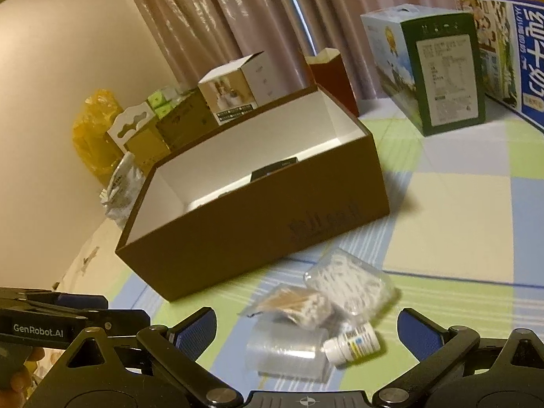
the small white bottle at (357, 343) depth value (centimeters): 25
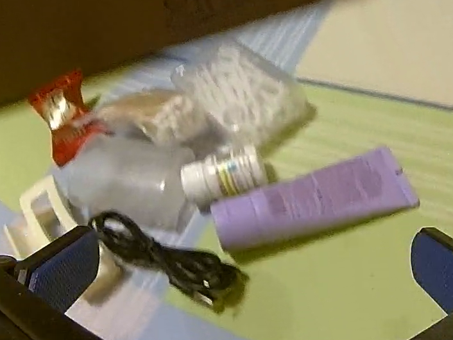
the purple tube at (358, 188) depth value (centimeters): 26
